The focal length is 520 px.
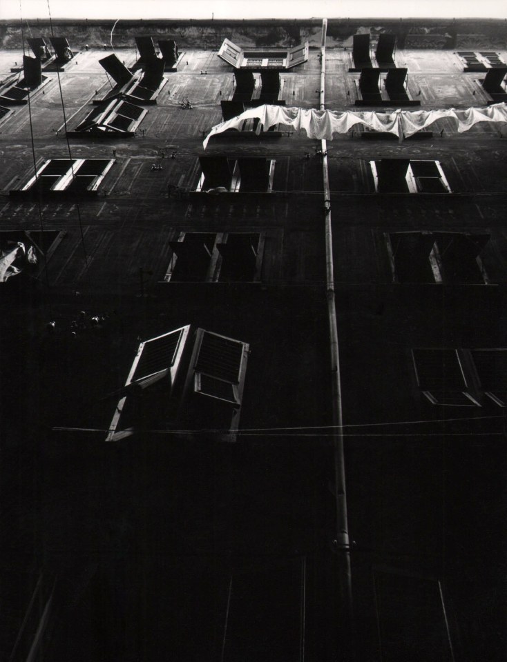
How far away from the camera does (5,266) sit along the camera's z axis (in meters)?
19.6

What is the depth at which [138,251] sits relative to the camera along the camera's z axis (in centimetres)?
2191

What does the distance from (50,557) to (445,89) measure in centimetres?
4082

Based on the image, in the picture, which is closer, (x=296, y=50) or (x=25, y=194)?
(x=25, y=194)

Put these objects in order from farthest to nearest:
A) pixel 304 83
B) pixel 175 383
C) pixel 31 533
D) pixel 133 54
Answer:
pixel 133 54, pixel 304 83, pixel 175 383, pixel 31 533

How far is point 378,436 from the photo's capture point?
14.3 metres

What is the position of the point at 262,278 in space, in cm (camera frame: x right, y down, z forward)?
(37, -208, 2027)

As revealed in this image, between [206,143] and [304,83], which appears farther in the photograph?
[304,83]

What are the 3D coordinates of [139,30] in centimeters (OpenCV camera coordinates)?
(-1136, -2990, 5119)

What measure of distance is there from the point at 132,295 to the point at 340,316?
7.81 m

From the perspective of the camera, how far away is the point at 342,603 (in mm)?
10688

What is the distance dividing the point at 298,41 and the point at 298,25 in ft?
4.65

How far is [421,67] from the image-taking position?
43.9m

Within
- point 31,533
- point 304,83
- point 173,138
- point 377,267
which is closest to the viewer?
point 31,533

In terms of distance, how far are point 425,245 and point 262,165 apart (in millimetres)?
9984

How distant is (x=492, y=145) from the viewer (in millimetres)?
29812

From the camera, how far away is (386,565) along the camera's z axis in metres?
11.7

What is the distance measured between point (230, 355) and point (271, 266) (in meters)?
5.67

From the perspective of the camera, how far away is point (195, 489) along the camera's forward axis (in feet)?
43.3

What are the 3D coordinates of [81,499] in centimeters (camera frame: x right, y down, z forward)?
(-434, 425, 1296)

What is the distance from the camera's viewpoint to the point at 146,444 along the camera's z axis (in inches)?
557

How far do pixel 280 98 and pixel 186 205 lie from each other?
1836cm

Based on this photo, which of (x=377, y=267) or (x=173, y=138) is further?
(x=173, y=138)
